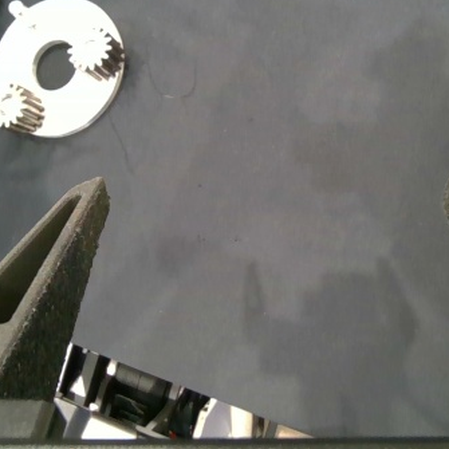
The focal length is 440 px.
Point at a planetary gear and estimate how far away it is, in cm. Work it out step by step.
Pixel: (16, 110)
Edges: (10, 129), (21, 88)
Size in pixels = sqrt((21 - 10)^2 + (129 - 88)^2) = 42 px
Physical size: about 4.0 cm
Depth = focal length * physical size / size in pixels = 440 * 4.0 / 42 = 41.9 cm
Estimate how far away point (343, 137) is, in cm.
35.7
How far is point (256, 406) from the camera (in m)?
0.35
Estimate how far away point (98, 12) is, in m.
0.41
